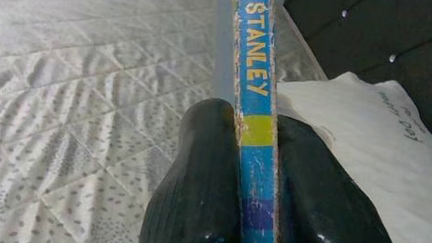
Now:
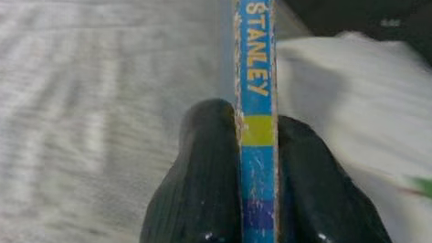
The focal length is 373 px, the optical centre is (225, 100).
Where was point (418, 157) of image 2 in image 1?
hidden
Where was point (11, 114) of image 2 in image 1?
[11, 186]
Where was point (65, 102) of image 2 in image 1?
[60, 168]
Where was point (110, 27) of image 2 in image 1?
[111, 73]
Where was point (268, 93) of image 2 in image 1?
moved
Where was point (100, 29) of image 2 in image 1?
[101, 77]
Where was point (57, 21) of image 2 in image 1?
[60, 72]
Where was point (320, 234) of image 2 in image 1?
on the gripper
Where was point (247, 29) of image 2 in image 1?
moved
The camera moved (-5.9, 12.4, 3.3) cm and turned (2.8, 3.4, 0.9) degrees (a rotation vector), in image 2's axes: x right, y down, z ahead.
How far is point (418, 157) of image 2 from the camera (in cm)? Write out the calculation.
Same point in image 1: hidden, so can't triangulate
Depth ≈ 44.0 cm
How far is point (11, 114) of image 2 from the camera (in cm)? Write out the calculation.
Same point in image 1: (11, 186)
Lens distortion: small
Corrected for the turn = (11, 186) rotated by (-2.8, -3.4, -0.9) degrees = (-21, 213)
Parallax in y = 213 - 114 = 99 px
Pixels from centre = 213 - 100 = 113 px
Depth = (focal length * move down - pixels from centre * move ahead) / parallax = (373 * 12.4 - 113 * 3.3) / 99 = (4625.2 - 372.9) / 99 = 4252.3 / 99 = 43.0 cm
